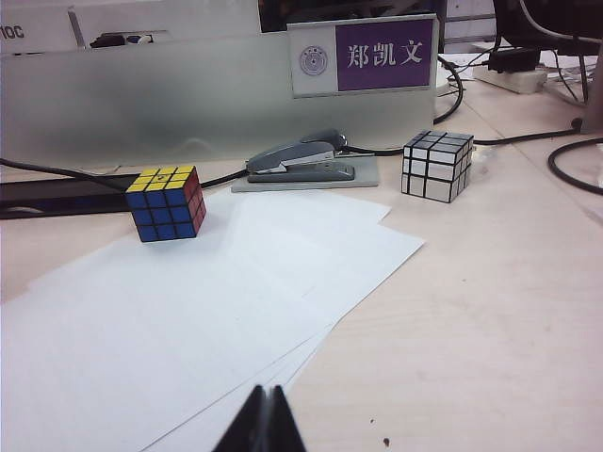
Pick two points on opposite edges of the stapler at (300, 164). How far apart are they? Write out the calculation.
True size ≈ 5.0 cm
Edges: (299, 140), (301, 181)
Size in the image = √((301 - 299)² + (181 - 140)²) = 41 px
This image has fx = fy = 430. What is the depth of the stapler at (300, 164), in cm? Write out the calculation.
Depth = focal length · true size / size in the image = 430 · 5.0 / 41 = 52.4 cm
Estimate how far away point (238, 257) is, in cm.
40.3
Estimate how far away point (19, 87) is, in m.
0.58
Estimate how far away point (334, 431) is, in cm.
24.4
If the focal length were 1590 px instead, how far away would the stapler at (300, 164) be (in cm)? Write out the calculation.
Depth = focal length · true size / size in the image = 1590 · 5.0 / 41 = 193.9 cm
